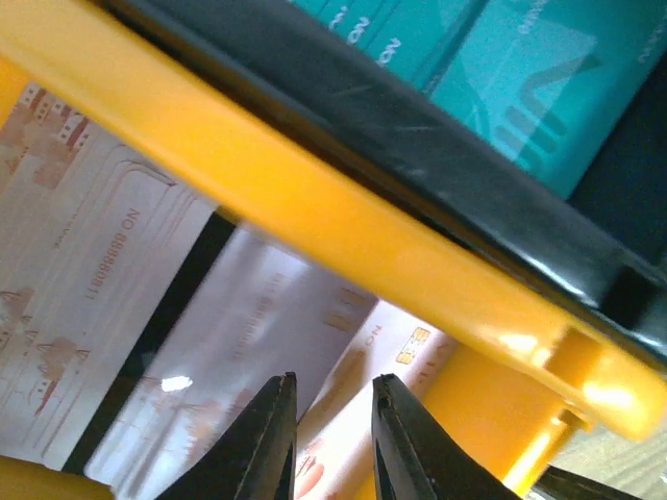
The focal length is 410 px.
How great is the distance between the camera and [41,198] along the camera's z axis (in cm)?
9.4

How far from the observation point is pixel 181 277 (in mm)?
101

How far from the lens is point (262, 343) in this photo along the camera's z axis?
0.104 m

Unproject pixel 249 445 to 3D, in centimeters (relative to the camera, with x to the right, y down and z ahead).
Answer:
(-1.3, 3.0, 6.3)

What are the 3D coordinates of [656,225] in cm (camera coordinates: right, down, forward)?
(7.2, -0.6, 9.0)

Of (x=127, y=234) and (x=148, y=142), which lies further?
(x=127, y=234)

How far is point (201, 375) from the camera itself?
0.105 m

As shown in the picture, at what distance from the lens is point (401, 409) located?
73mm

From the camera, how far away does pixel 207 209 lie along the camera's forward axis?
9.9 centimetres

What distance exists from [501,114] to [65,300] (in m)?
0.117

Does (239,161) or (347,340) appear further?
(347,340)

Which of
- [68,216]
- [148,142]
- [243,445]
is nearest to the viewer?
[148,142]

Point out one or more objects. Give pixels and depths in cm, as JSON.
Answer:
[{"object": "orange bin", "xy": [344, 260], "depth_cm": 4.6}]

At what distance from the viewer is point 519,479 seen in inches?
3.67

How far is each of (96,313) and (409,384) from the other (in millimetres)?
83

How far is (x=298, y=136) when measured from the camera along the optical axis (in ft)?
0.145
